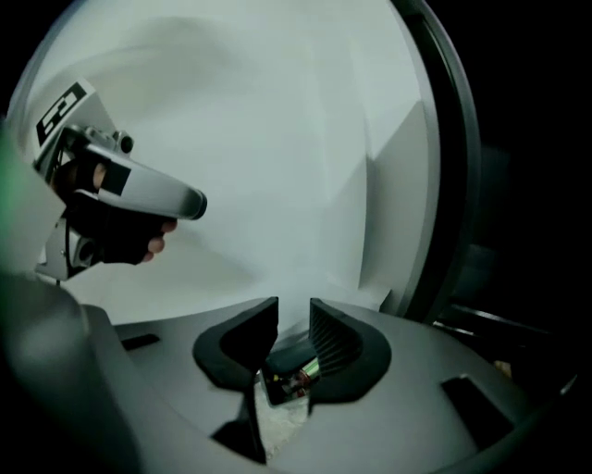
Of the point at x=372, y=302 and the point at x=232, y=294, which has the smaller depth?
(A) the point at x=372, y=302 (B) the point at x=232, y=294
(B)
Which is further off, the point at x=403, y=212 or the point at x=207, y=282?
(A) the point at x=403, y=212 (B) the point at x=207, y=282
(A)
Say the depth of the point at x=374, y=252.
(A) 0.922 m (B) 0.480 m (C) 1.770 m (D) 0.250 m
(B)
Please tell me the depth of the point at x=301, y=190 as seen from the camera.
(A) 0.854 m (B) 0.436 m (C) 1.671 m
(B)
Can you tell how far the point at x=365, y=284 is from the camera?
(A) 0.490 m (B) 0.820 m
(A)
How far is it from the point at x=365, y=284 over to the point at x=403, y=212?
(A) 0.565 m (B) 0.297 m (C) 0.156 m (D) 0.082 m
(B)
